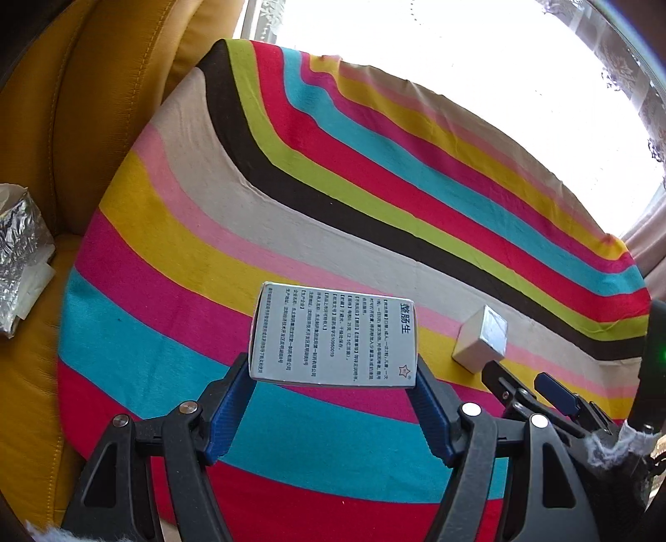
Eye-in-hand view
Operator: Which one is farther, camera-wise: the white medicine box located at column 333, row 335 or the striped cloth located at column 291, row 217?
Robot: the striped cloth
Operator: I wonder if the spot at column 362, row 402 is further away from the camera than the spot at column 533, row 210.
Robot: no
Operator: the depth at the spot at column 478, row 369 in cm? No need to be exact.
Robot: 19 centimetres
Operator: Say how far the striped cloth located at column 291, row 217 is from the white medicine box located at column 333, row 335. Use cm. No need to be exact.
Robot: 17 centimetres
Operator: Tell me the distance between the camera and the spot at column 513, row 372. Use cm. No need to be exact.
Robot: 21 centimetres
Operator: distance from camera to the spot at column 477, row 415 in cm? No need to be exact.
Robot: 7 centimetres
